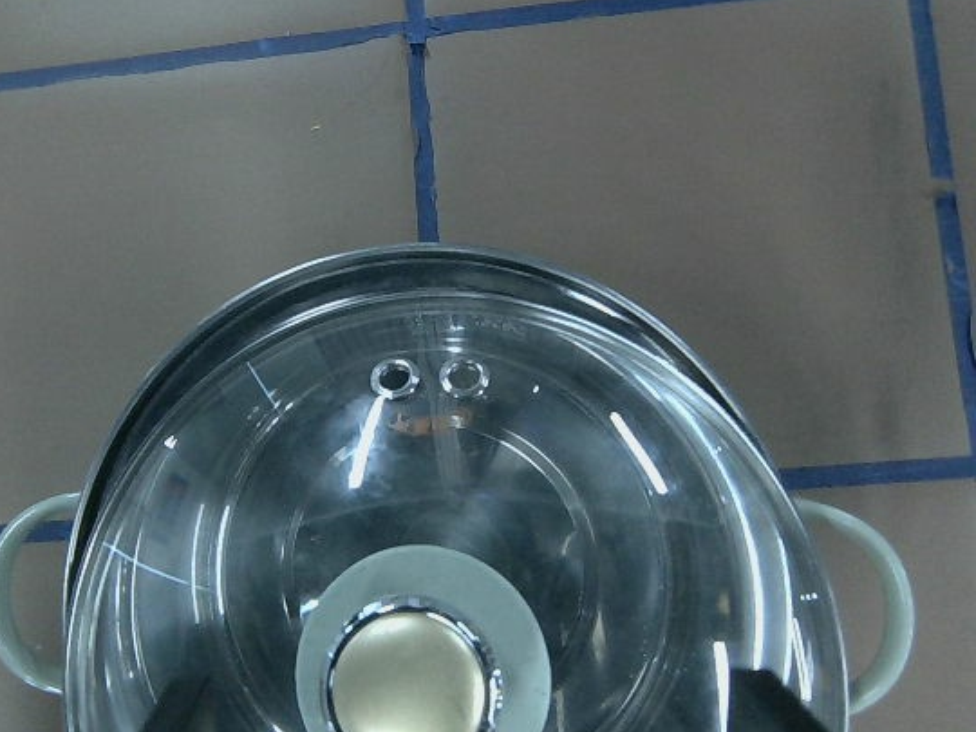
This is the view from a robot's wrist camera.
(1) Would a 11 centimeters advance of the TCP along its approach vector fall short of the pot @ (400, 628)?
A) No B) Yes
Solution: A
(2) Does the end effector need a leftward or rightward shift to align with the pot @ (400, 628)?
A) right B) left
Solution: B
